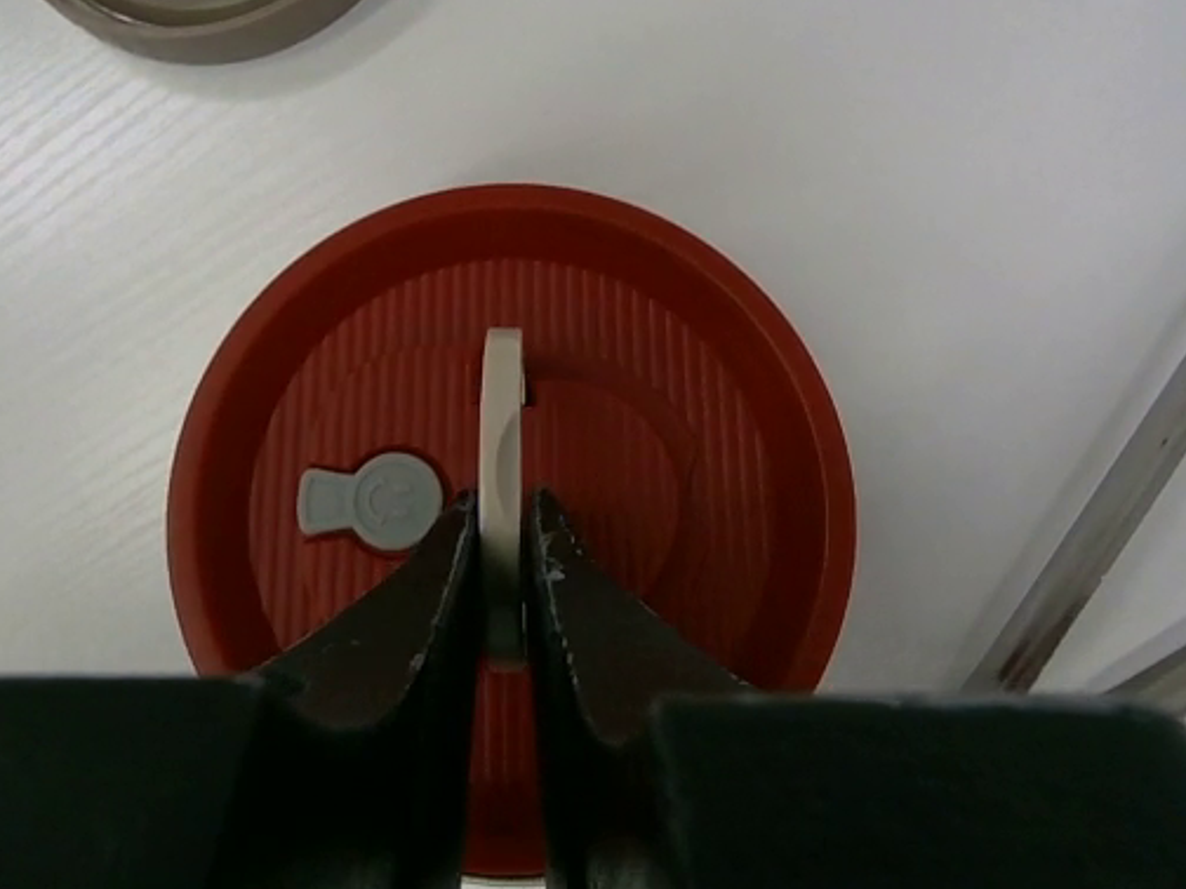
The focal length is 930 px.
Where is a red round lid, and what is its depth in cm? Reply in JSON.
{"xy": [681, 429], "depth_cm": 17.1}
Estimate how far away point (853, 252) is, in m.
0.225
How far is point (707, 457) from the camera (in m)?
0.170
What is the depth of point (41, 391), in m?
0.234
